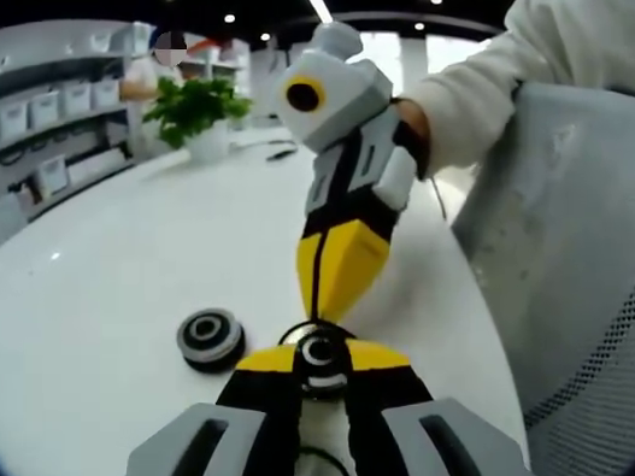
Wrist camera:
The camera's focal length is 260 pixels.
How far away from the viewer does the wheel @ 321,353 sit?
Answer: It's about 5.0 inches away.
How far away from the viewer does the spot at pixel 462,45 sit?
Answer: It's about 138.0 inches away.
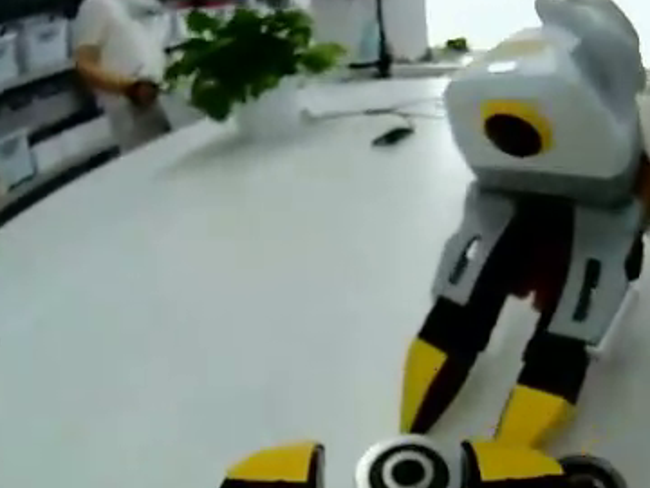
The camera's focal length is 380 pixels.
How far away from the viewer does the person @ 127,20 sit?
Answer: It's about 47.7 inches away.
How far away from the viewer does the plant @ 244,56 sit?
Answer: It's about 25.4 inches away.
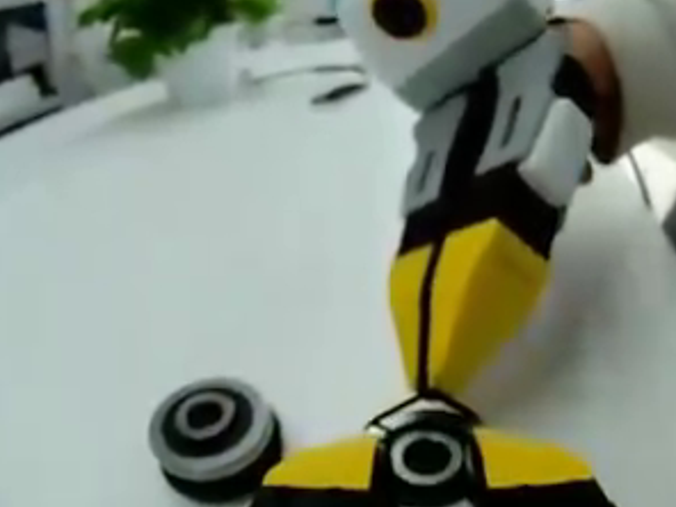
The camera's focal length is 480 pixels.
How far away from the viewer does the spot at pixel 195,19 sit?
Answer: It's about 26.4 inches away.
How far away from the viewer does the spot at pixel 453,471 sit?
Answer: It's about 4.5 inches away.
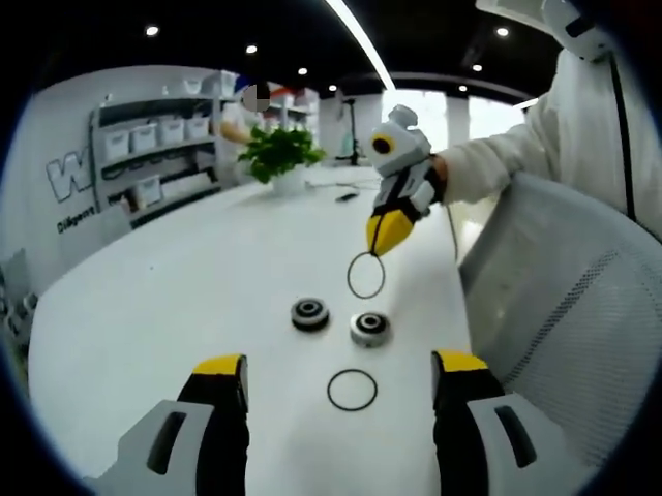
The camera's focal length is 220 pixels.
How far away from the viewer does the spot at pixel 358,392 sit?
Answer: It's about 6.4 inches away.
How far away from the viewer does the potted plant @ 279,152 sit?
Answer: It's about 29.7 inches away.
